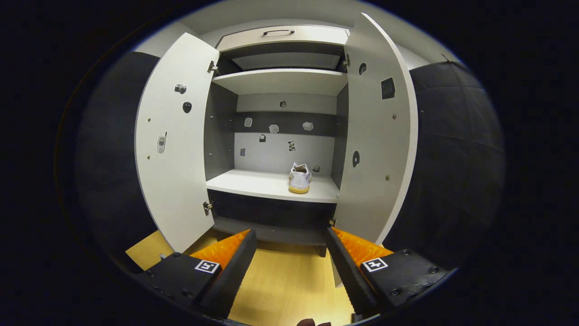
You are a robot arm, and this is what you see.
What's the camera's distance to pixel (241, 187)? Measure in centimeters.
~48 cm.
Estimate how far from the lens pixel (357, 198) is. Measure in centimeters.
~28 cm.
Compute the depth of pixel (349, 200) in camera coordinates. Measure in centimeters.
~32 cm.
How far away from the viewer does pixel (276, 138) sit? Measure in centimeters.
~67 cm.
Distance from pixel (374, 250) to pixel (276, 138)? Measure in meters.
~0.65 m.
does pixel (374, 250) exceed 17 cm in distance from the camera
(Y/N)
N.
